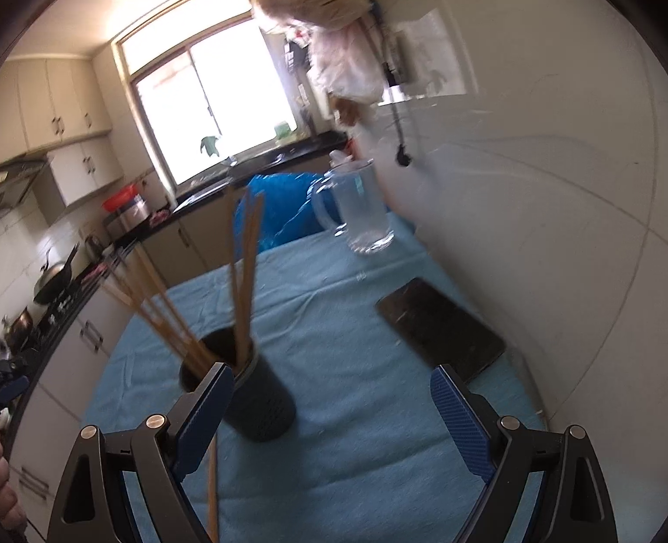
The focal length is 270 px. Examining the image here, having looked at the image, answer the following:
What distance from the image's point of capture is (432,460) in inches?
6.70

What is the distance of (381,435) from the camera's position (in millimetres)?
206

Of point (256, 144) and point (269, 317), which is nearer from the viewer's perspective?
point (269, 317)

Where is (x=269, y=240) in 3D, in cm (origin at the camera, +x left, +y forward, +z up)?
(20.1, 81.3, 9.8)

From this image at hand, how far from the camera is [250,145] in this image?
1821mm

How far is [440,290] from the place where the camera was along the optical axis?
12.64 inches

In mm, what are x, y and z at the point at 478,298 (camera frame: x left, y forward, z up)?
(-301, 497, -52)

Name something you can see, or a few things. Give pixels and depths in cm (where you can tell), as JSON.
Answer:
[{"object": "blue tablecloth", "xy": [358, 447], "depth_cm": 20.1}, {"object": "clear glass jug", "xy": [362, 208]}, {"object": "dark cylindrical utensil holder", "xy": [256, 399], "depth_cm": 20.0}, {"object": "dark flat tablet", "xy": [441, 330], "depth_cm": 27.4}]

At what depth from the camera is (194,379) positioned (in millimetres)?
209

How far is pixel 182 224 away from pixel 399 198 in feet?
4.15

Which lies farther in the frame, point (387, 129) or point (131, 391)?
point (387, 129)

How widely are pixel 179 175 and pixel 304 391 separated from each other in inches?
86.71

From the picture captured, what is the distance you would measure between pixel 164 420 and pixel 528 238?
396mm

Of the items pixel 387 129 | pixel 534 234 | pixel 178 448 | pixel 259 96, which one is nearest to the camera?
pixel 178 448

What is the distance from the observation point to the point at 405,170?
2.231 feet

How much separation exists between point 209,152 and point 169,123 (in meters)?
0.61

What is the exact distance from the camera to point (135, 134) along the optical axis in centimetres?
147.1

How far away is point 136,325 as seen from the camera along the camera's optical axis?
514 millimetres
